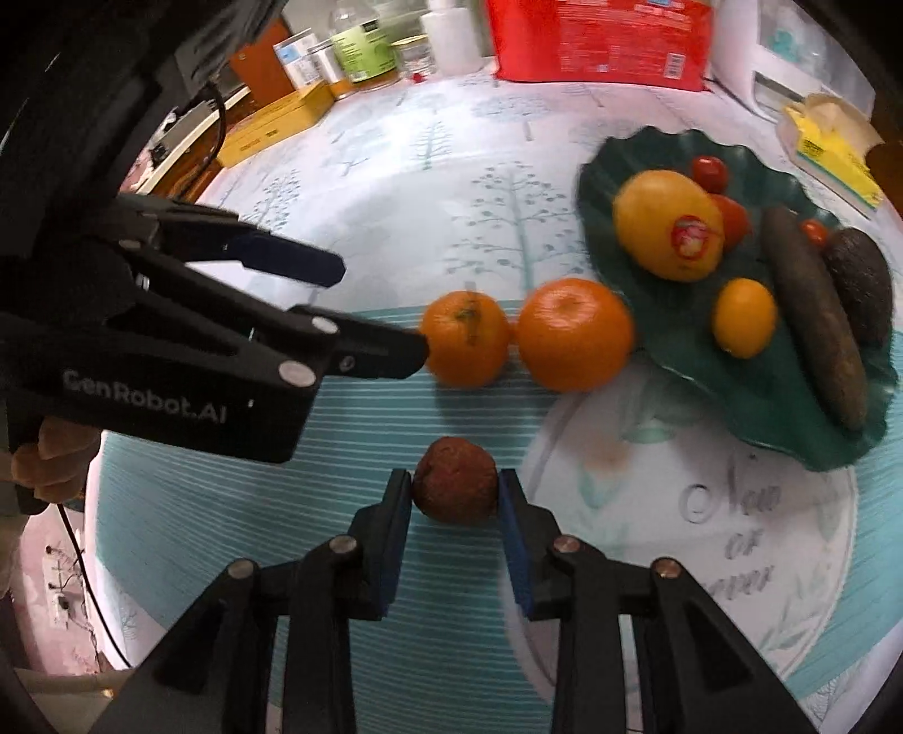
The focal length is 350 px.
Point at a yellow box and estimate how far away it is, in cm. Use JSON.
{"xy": [277, 121], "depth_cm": 32.3}
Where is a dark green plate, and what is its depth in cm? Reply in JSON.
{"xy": [631, 164], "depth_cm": 16.2}
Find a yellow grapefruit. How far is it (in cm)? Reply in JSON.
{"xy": [666, 223], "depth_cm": 11.1}
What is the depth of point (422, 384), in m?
0.157
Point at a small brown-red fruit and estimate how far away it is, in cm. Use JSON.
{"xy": [454, 480], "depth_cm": 10.9}
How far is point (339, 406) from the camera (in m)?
0.163
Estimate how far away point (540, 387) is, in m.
0.145
